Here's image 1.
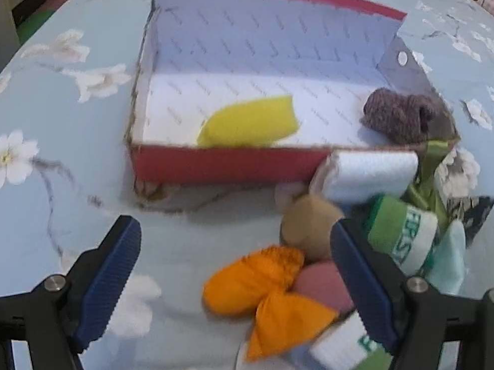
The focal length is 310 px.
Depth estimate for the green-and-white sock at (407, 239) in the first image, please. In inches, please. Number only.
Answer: 6.9
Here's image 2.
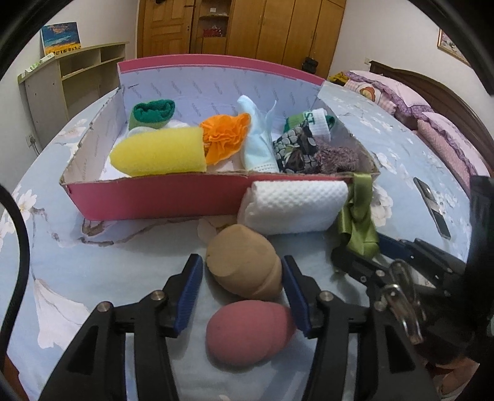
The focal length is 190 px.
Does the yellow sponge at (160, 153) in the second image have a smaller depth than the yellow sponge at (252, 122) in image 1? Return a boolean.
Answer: true
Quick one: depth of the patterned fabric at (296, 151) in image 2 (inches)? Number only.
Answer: 5.7
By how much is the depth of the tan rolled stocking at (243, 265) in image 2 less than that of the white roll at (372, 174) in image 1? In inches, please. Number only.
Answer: 3.8
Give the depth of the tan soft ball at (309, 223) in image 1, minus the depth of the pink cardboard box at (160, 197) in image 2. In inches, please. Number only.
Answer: 2.5
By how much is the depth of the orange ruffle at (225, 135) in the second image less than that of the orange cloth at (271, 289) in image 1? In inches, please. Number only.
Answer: 0.9
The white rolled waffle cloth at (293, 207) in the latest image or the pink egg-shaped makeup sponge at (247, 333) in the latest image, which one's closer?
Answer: pink egg-shaped makeup sponge
